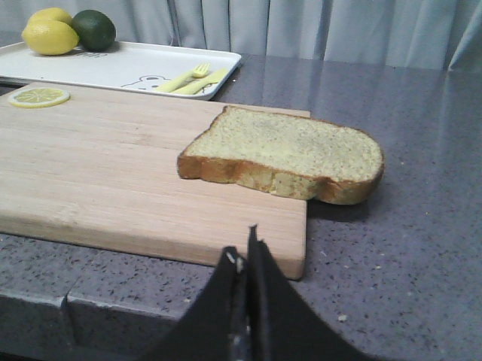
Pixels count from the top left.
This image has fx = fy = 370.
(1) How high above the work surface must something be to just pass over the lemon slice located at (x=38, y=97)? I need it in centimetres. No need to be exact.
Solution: It reaches 2 cm.
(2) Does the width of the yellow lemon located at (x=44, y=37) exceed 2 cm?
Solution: yep
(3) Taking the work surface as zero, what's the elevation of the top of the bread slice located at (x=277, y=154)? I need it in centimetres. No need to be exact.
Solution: It reaches 3 cm.
